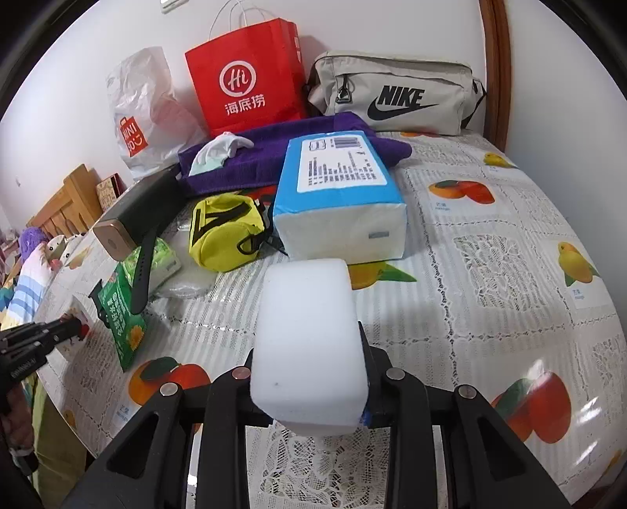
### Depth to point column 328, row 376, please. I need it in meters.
0.062

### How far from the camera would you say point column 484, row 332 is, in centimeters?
12.7

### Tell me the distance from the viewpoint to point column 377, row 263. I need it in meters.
0.183

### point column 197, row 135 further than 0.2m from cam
yes

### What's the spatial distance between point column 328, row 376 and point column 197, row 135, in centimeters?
60.5

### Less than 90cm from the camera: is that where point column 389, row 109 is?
yes

